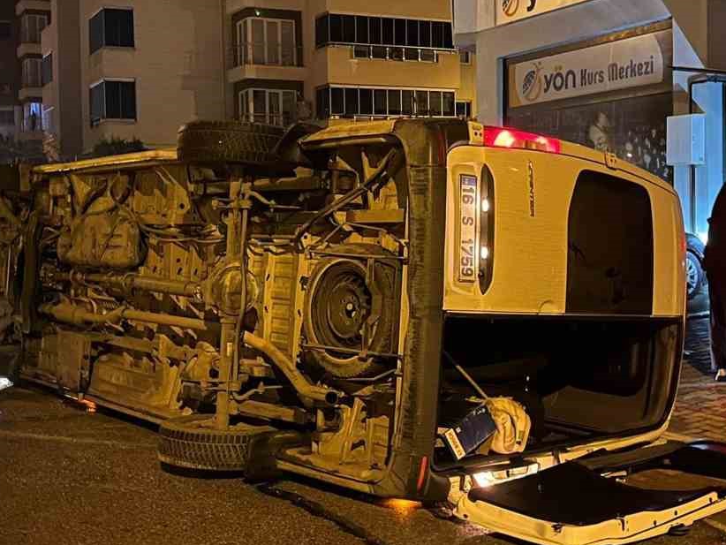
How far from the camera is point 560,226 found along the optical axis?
5.21 metres

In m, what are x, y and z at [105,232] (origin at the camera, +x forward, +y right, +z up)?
(7.52, -1.83, 0.28)

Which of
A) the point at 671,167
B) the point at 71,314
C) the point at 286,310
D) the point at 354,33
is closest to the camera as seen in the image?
the point at 286,310

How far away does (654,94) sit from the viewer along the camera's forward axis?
17286 millimetres

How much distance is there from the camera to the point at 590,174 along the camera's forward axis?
5527 millimetres

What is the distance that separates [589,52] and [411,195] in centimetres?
1475

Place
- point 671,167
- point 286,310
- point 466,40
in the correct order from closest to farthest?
1. point 286,310
2. point 671,167
3. point 466,40

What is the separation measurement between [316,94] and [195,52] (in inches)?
251

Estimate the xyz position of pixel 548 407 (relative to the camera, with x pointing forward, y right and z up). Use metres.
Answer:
(6.57, 1.15, -0.84)

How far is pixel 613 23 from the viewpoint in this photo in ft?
58.0

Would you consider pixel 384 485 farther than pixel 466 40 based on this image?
No

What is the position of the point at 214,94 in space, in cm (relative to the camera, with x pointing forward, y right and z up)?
(4877, -689, 822)

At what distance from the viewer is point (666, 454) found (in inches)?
225

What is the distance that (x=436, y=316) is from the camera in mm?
4771

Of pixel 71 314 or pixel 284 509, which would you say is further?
pixel 71 314

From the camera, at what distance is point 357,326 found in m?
5.36

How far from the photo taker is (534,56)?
2003 cm

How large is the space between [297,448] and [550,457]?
1306 millimetres

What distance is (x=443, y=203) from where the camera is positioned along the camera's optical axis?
4734 millimetres

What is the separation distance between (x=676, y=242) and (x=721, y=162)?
11520 millimetres

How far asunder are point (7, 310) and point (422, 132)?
209 inches

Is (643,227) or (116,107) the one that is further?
(116,107)

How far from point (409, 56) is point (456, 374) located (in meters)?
41.2
